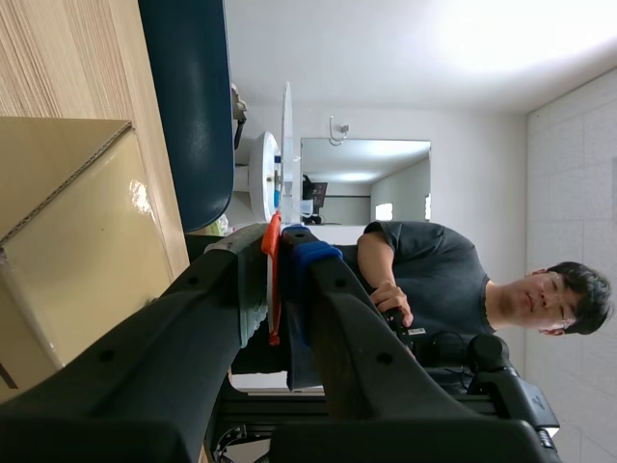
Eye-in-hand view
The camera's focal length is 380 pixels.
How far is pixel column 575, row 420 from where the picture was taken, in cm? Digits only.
226
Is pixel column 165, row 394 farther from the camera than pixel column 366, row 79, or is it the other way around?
pixel column 366, row 79
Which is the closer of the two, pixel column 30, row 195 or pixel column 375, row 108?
pixel column 30, row 195
